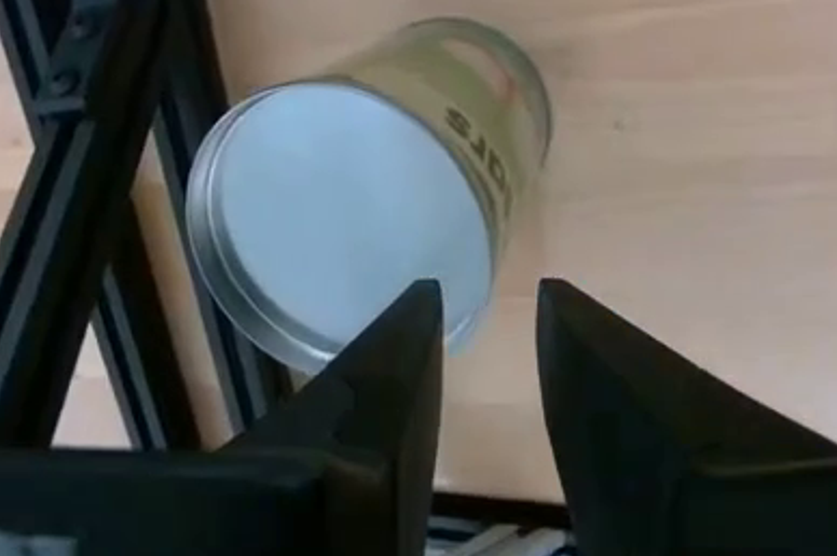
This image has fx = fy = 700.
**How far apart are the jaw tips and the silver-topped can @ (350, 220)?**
49 millimetres, roughly.

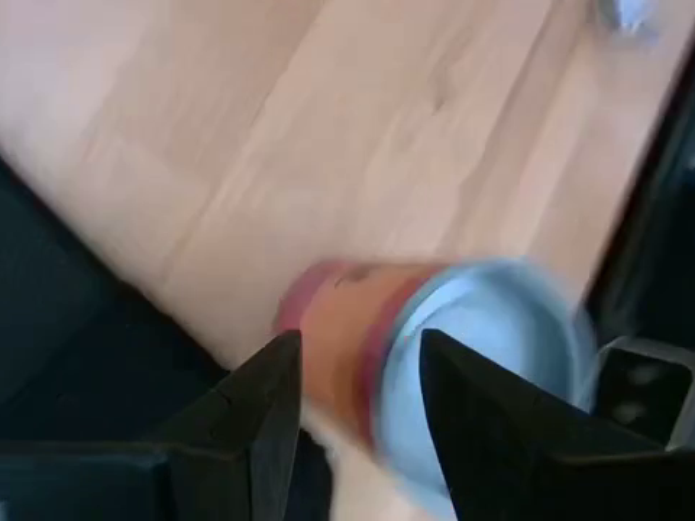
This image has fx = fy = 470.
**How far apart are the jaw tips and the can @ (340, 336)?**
23 millimetres, roughly.

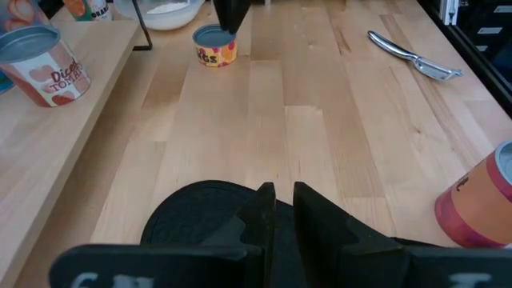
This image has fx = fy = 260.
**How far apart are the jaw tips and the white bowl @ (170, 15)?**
423 millimetres, roughly.

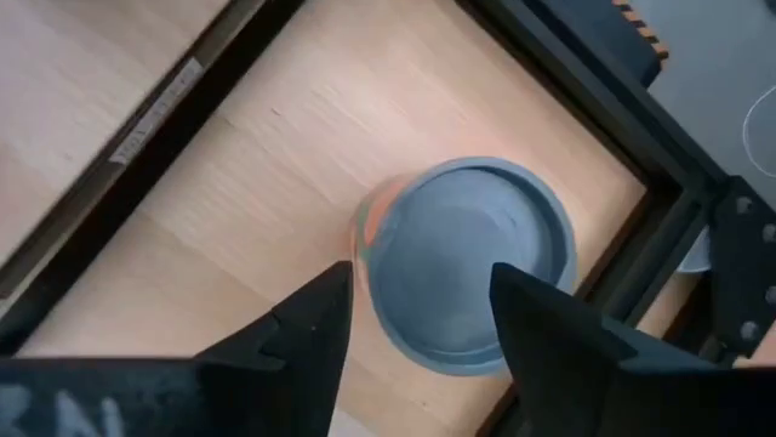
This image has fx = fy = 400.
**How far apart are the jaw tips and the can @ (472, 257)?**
18 millimetres, roughly.

